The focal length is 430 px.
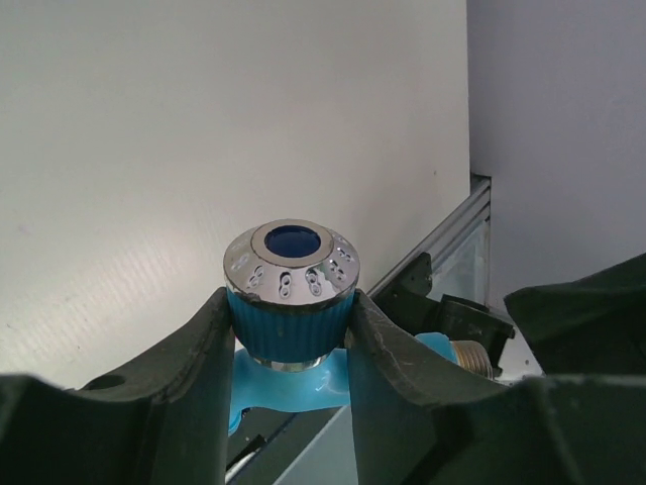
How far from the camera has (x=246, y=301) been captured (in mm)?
111

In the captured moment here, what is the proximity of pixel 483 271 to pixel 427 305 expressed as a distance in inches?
13.66

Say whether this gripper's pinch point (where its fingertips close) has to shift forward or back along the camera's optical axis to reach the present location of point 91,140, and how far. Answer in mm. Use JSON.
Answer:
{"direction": "forward", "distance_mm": 118}

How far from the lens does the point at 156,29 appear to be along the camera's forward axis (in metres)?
0.282

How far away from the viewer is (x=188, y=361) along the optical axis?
83 mm

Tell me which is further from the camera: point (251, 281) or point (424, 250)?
point (424, 250)

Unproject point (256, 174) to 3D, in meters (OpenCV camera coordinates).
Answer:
(-0.058, -0.059, 0.374)

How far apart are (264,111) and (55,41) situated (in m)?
0.164

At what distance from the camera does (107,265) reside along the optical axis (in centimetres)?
29.3

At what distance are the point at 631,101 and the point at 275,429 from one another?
1.945 feet

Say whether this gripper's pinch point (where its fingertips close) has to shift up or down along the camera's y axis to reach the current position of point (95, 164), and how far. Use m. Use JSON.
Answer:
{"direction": "up", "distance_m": 0.069}

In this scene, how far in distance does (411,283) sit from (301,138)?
0.287 meters

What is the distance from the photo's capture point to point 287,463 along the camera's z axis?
1.637 feet

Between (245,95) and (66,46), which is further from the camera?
(245,95)

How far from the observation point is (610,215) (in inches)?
25.94

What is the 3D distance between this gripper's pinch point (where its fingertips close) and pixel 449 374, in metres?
0.079

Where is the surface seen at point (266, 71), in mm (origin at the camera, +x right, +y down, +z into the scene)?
(-47, -142, 358)

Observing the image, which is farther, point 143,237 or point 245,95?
point 245,95

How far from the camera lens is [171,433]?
0.060 metres

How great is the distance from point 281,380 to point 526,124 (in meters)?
0.658

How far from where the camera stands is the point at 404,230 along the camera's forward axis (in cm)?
58.5

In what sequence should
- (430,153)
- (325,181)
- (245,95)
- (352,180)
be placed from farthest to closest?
(430,153)
(352,180)
(325,181)
(245,95)

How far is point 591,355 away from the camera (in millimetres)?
244

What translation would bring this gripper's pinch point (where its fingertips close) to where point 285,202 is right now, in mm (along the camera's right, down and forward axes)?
(-26, -56, 259)

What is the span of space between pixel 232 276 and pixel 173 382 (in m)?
0.045

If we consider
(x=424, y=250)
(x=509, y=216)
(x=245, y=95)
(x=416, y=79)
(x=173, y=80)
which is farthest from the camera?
(x=509, y=216)

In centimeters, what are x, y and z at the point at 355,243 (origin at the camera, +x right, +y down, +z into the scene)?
(3.7, 0.1, 50.7)
